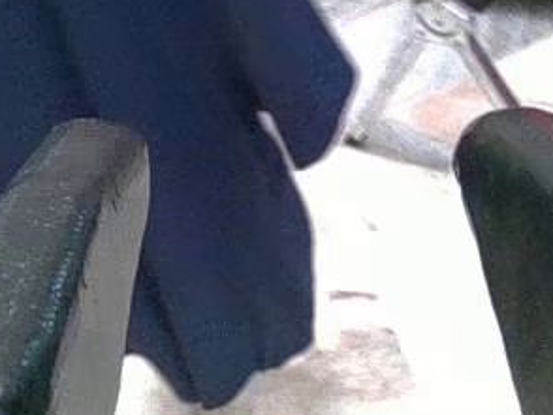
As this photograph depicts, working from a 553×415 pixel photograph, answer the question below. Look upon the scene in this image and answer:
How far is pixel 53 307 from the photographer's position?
0.209 feet

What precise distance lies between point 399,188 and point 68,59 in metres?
0.798

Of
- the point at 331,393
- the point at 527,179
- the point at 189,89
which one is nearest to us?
the point at 527,179

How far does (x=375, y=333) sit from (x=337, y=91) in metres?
0.609

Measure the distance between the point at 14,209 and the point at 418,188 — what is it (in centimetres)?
114.5

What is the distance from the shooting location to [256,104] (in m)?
0.517

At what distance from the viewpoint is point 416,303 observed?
3.460 ft

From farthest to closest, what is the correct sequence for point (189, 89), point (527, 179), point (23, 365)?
1. point (189, 89)
2. point (527, 179)
3. point (23, 365)

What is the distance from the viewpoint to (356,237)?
45.42 inches

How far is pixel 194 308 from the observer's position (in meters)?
0.680

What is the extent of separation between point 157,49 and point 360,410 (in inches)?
24.89

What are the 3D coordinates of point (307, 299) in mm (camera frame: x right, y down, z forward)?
(29, 85, 741)

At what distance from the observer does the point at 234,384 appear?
2.578ft

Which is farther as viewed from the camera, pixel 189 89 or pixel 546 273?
pixel 189 89

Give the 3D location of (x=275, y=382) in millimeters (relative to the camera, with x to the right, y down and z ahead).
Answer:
(-1, 223, 1021)

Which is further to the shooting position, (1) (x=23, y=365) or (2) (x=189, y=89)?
(2) (x=189, y=89)

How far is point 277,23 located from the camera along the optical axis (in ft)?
1.454

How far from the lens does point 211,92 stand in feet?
1.661

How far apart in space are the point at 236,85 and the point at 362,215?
70.1 cm

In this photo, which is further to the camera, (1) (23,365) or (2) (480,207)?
(2) (480,207)

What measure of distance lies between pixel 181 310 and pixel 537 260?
0.608m

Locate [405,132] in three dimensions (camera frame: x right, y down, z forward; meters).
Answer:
(0.215, -0.127, 1.275)

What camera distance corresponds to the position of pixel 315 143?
1.657ft
